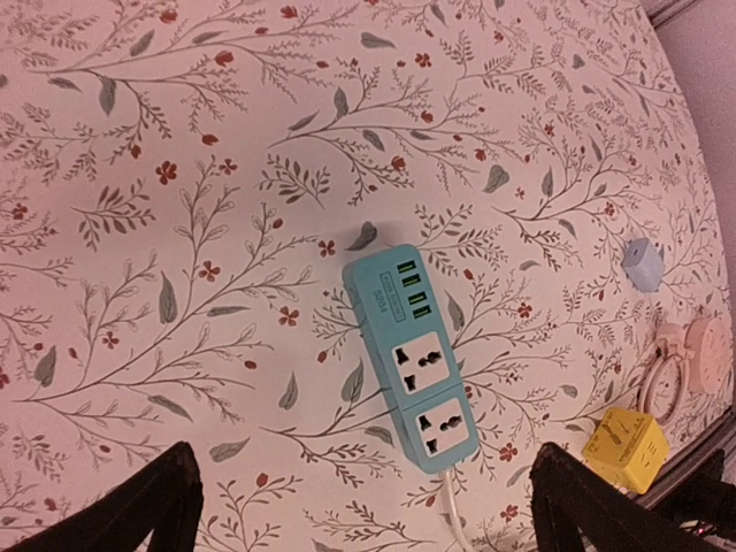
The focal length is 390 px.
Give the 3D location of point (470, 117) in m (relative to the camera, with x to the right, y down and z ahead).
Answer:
(0.093, -0.134, 0.320)

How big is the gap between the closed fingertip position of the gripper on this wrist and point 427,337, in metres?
0.167

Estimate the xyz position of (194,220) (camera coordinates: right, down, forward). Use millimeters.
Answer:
(-117, -34, 252)

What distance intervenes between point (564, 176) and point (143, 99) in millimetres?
378

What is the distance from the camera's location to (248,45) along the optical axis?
0.904 feet

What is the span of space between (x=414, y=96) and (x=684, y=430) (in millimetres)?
526

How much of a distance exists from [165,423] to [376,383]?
153 millimetres

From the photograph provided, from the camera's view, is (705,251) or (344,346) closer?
(344,346)

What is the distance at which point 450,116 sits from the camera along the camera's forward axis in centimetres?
31.4

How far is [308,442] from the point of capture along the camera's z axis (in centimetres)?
25.5

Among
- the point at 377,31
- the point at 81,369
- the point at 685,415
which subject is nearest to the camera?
the point at 81,369

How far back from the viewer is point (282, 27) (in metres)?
0.285

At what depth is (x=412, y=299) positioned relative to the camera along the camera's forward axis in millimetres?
256

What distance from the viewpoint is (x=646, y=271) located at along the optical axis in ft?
1.075

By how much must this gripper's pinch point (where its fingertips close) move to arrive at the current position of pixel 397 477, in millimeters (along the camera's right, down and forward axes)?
(24, 105, 176)

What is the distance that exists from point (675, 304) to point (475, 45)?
0.380 meters

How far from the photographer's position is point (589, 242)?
0.341 m

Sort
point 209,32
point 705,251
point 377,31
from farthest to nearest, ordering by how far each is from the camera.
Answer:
point 705,251 → point 377,31 → point 209,32

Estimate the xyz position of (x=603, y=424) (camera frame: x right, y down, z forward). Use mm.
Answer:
(236, 154, 319)

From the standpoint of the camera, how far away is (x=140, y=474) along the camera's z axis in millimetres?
72

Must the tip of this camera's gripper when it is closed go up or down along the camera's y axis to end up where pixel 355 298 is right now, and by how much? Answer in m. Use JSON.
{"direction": "up", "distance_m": 0.034}

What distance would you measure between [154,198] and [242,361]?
5.11 inches

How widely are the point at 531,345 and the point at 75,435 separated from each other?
368mm

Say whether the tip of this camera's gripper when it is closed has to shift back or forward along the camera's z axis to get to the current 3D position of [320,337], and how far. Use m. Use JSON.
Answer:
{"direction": "forward", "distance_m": 0.174}

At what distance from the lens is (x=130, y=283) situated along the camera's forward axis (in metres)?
0.236

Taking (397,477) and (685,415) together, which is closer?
(397,477)
